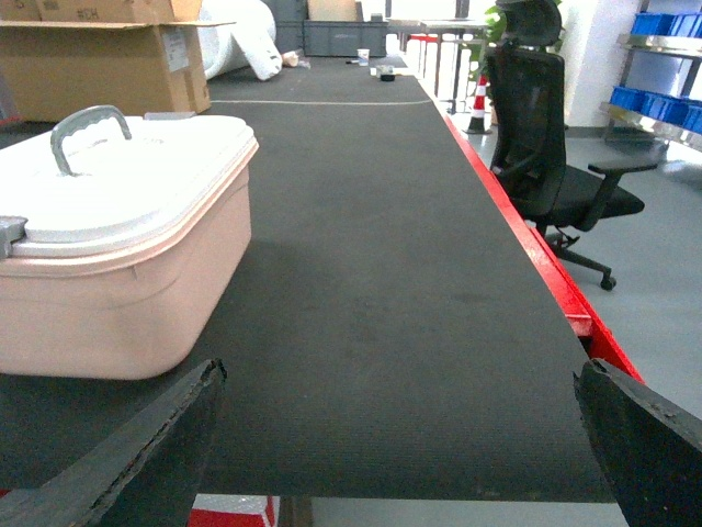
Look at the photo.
> Give the depth of the surface at x=490, y=355 relative to the camera. No need to be exact.
42 cm
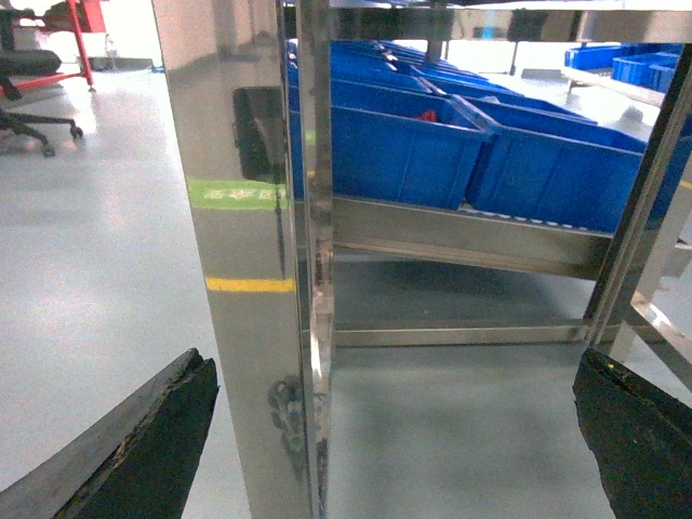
> Give the depth of the surface at x=477, y=116 relative to the camera. No need to be exact.
89 cm
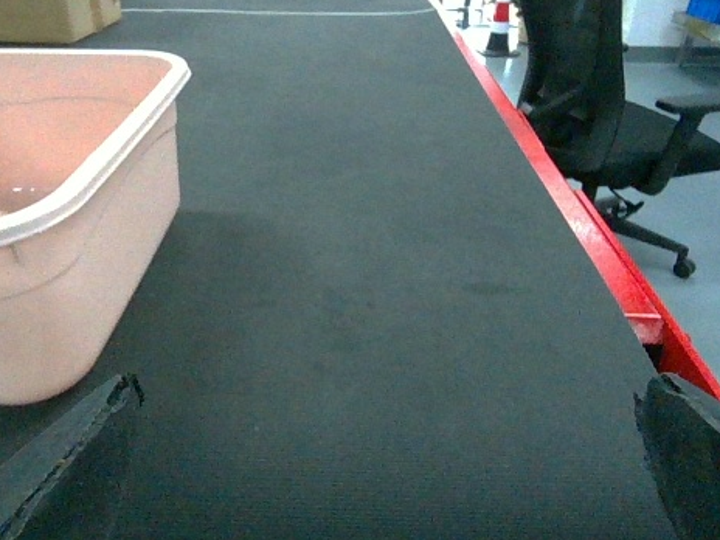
> Give the depth of the surface at x=587, y=335 relative to the camera. No need to be exact.
46 cm
